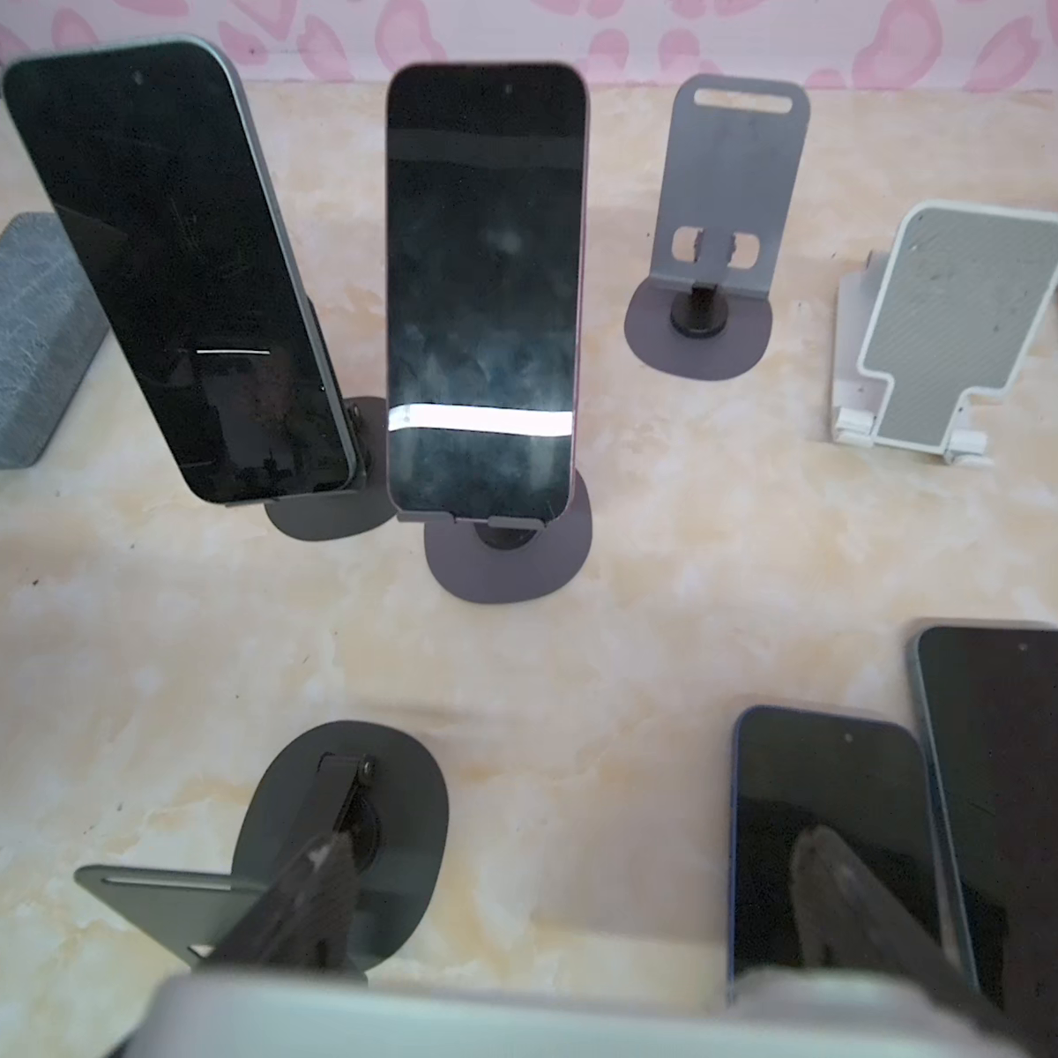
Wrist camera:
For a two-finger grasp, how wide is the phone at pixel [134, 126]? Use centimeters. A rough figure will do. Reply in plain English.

The real width of the phone at pixel [134, 126] is roughly 7 cm.

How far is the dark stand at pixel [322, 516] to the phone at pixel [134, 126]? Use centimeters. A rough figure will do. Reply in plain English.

Measured point to point, the dark stand at pixel [322, 516] and the phone at pixel [134, 126] are 16 cm apart.

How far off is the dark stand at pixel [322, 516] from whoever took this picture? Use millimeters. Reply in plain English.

Relative to the camera, the dark stand at pixel [322, 516] sits at a depth of 299 mm.

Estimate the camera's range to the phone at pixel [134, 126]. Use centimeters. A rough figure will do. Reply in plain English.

Measured from the camera, the phone at pixel [134, 126] is 19 cm away.

